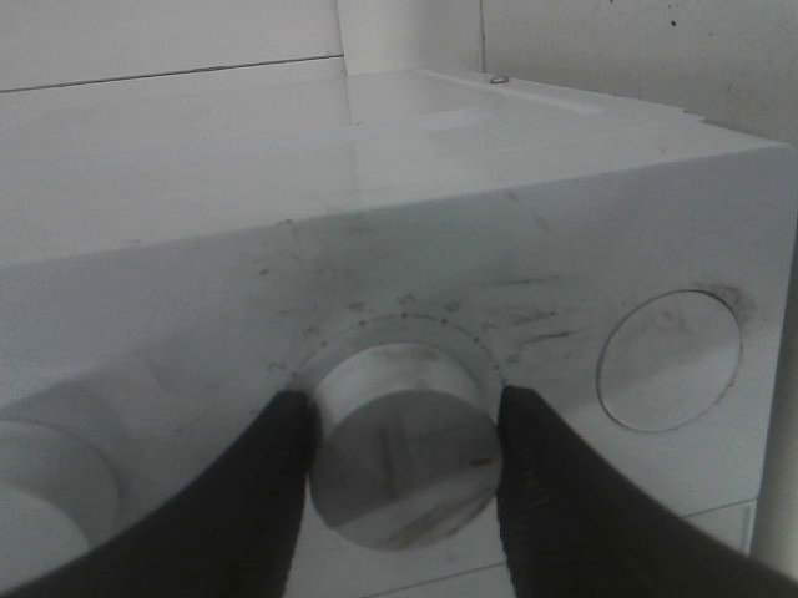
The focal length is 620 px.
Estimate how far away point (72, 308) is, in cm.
10.9
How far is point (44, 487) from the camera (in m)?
0.102
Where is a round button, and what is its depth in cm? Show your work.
Pixel: (671, 361)
Opposite edges: (608, 417), (729, 304)
Size in pixels = √((729 - 608)² + (417 - 304)²) = 166 px
Real size ≈ 3.6 cm
Distance from the camera = focal length · real size / size in pixels = 620 · 3.6 / 166 = 13.4 cm
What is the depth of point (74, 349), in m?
0.111
